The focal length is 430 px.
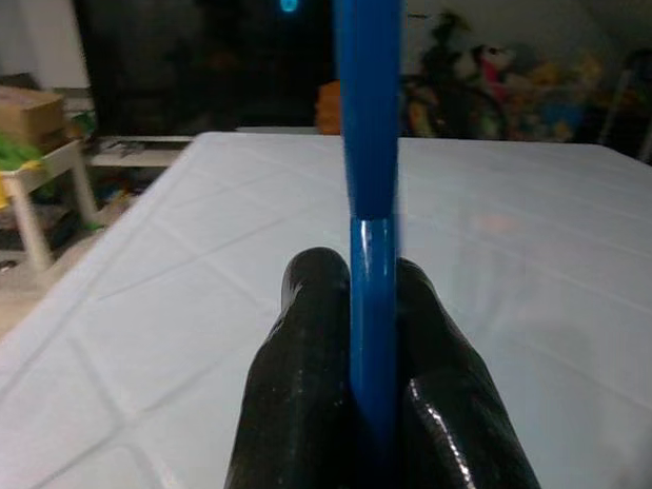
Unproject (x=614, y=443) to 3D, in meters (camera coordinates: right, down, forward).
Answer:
(0.151, 0.104, 0.219)

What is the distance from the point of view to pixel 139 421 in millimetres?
214

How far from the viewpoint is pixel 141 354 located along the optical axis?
10.11 inches

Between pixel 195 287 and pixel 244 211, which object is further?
pixel 244 211

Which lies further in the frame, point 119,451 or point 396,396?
point 119,451

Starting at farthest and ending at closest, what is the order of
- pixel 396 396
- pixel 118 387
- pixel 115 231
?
pixel 115 231 → pixel 118 387 → pixel 396 396

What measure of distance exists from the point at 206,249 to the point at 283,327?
32.6 centimetres

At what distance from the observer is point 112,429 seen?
0.683 ft

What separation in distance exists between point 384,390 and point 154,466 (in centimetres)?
17.9

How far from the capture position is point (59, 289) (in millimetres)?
312

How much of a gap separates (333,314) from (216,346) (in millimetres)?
216

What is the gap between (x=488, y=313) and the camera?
1.030 feet

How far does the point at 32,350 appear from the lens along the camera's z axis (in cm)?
25.4

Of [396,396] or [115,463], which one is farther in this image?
[115,463]

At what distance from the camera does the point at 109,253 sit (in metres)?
0.364

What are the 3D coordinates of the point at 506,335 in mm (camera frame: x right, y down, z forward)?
(125, 63, 293)

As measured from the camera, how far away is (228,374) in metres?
0.246

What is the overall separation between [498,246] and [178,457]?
0.339 meters

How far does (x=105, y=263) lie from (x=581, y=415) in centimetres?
35.3

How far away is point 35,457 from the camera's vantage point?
19.2 cm

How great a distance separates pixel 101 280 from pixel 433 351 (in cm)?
32.4

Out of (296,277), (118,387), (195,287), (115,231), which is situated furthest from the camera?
(115,231)

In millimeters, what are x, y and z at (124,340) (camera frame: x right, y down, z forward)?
(-128, 61, 267)
